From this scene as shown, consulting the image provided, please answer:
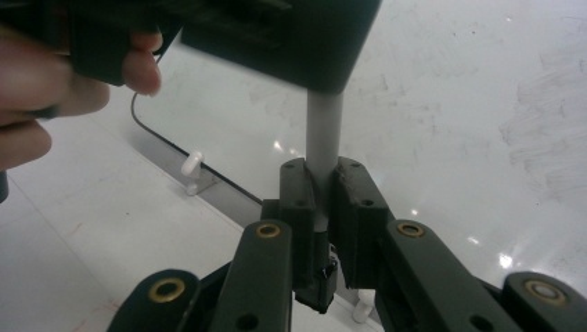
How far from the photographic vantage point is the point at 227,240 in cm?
23.6

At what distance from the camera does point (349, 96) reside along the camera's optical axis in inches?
9.06

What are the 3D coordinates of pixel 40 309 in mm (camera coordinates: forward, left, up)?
(182, 153, -87)

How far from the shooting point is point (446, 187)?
7.41 inches

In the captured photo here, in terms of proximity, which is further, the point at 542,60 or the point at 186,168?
the point at 186,168

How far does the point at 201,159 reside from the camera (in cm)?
25.6

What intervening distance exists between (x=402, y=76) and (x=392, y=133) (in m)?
0.046

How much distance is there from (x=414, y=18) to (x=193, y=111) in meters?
0.203

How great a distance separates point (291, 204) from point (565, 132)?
190mm

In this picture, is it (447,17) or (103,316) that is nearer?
(103,316)

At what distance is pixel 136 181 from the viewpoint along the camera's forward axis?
27.5 cm

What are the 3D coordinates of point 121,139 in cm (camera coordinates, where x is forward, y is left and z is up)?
(32.4, 18.6, 2.9)

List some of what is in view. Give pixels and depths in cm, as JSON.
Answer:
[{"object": "whiteboard", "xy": [449, 104], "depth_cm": 20.3}, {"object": "small white clip", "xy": [193, 166], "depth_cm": 25.1}]

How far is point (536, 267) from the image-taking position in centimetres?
16.1

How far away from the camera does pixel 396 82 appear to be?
0.221 meters

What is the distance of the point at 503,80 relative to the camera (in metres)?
0.196

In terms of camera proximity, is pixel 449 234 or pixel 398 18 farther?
pixel 398 18

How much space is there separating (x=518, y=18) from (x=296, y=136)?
0.174 metres
